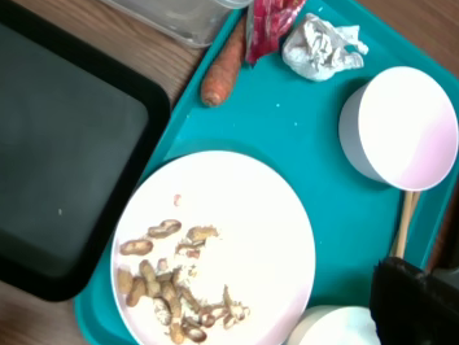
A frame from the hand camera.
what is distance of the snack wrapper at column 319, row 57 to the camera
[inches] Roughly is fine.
Seen from the camera, the snack wrapper at column 319, row 57 lies at a depth of 15 in.
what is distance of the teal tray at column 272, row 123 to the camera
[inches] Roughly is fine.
Seen from the camera, the teal tray at column 272, row 123 lies at a depth of 16 in.
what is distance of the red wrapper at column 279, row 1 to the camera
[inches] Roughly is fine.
Seen from the camera, the red wrapper at column 279, row 1 lies at a depth of 16 in.
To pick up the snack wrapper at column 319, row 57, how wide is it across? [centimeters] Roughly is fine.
The true width of the snack wrapper at column 319, row 57 is 5 cm.
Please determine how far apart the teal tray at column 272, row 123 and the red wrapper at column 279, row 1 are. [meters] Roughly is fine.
The teal tray at column 272, row 123 and the red wrapper at column 279, row 1 are 0.12 m apart.
